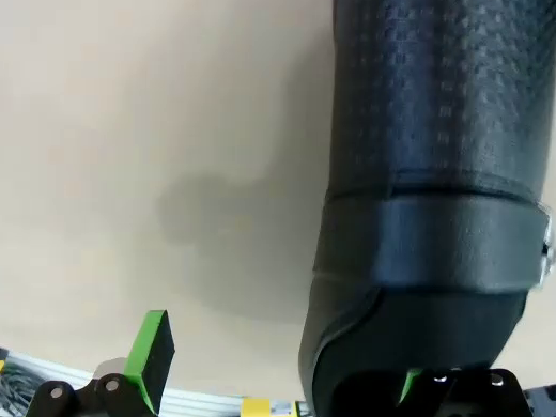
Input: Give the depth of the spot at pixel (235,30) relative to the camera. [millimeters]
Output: Roughly 134 millimeters.
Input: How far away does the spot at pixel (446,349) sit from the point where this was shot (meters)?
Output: Somewhere near 0.085 meters.
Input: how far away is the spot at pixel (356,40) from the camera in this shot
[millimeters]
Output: About 97 millimeters from the camera.
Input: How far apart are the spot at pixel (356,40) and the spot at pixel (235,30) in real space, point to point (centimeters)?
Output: Straight line: 5.6 centimeters.
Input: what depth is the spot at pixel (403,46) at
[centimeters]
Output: Maybe 8.5 centimeters.
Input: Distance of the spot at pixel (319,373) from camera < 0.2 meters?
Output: Yep
